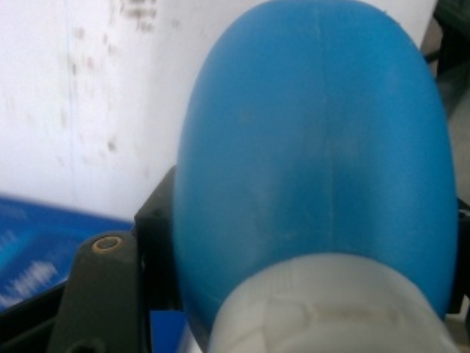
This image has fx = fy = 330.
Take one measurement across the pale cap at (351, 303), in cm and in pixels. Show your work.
True size ≈ 3.5 cm
Edges: (225, 303), (427, 303)
Apparent size = 427 − 225 = 202 px
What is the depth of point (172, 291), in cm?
8.4
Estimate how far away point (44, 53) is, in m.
0.286
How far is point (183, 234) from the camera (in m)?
0.074
